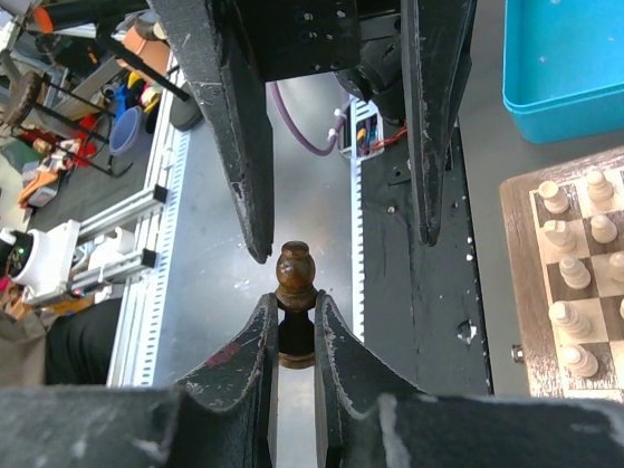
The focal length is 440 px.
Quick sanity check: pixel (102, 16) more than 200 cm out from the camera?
nope
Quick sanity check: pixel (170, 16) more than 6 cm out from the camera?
yep
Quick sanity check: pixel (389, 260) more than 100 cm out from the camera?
nope
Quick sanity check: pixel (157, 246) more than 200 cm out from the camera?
nope
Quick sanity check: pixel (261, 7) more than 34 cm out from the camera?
nope
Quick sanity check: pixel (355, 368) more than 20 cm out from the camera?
nope
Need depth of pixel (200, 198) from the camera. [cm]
70.6 cm
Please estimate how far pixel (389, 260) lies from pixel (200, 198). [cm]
37.6 cm
